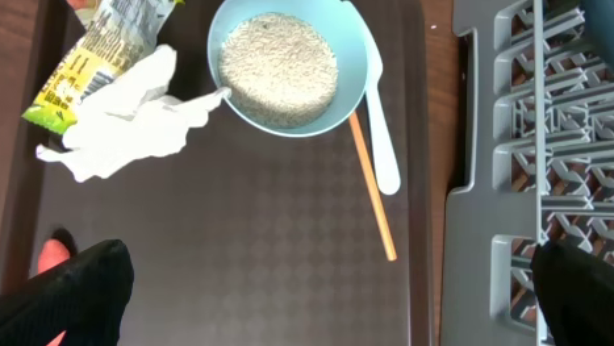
Input: Work out how far left or right the white tissue @ (x=132, y=125) is from the claw. Answer in centimeters. Reply in plain English.
Output: Looks like 13.0 cm to the left.
Input: does the gripper need to shift right to line up with the brown serving tray @ (x=241, y=215)
(yes/no)
Output: No
Input: What forward distance along the approach axis separates the fingertips from the brown serving tray @ (x=241, y=215) (centimeters)? Reply in plain English.
Output: Something like 17.9 cm.
Input: How far must the end effector move forward until its tips are level with the white tissue @ (x=132, y=125) (centimeters)? Reply in plain English.
Output: The white tissue @ (x=132, y=125) is 16.8 cm ahead.
